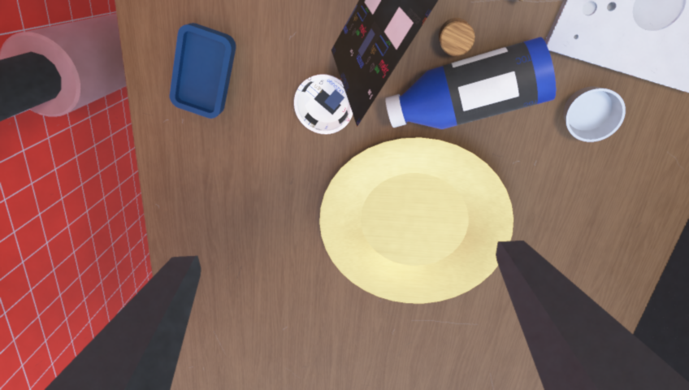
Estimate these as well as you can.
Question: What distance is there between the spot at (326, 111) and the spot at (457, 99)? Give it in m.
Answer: roughly 0.143 meters

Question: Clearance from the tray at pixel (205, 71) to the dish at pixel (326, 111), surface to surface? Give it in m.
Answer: roughly 0.073 meters

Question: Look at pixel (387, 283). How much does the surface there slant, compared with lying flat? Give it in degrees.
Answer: roughly 17°

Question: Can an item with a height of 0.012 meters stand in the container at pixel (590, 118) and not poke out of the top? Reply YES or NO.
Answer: YES

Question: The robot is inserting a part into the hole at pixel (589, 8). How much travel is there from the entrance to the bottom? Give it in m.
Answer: roughly 0.004 meters

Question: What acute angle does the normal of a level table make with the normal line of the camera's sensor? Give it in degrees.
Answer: roughly 28°

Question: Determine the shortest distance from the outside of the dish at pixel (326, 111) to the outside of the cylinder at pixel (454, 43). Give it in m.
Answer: roughly 0.096 meters

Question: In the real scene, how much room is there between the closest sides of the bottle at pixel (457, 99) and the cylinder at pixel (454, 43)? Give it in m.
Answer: roughly 0.004 meters

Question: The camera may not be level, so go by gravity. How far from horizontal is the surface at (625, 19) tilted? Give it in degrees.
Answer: roughly 0°

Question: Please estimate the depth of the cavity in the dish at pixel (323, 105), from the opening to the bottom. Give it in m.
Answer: roughly 0.015 meters

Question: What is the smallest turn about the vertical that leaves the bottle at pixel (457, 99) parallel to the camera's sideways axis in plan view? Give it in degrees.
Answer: roughly 18°

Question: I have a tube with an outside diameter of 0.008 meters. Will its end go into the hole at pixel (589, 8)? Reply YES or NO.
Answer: YES

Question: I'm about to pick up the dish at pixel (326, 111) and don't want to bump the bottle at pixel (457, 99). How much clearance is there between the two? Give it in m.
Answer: roughly 0.034 meters

